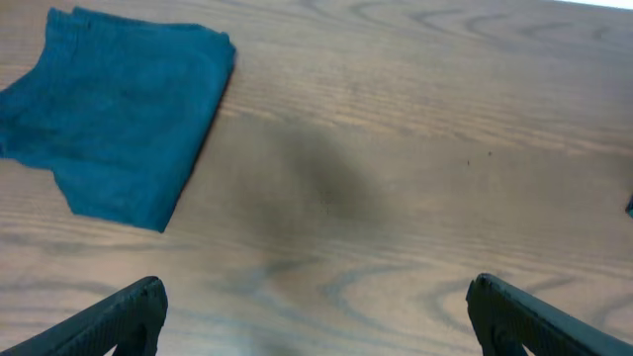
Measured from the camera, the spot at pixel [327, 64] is 0.491 m away.
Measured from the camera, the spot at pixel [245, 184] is 0.396 m away.
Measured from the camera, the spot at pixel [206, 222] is 0.372 m away.
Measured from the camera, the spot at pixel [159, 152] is 0.365 m away.
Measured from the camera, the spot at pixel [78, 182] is 0.344 m away.
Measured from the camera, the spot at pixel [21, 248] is 0.342 m away.
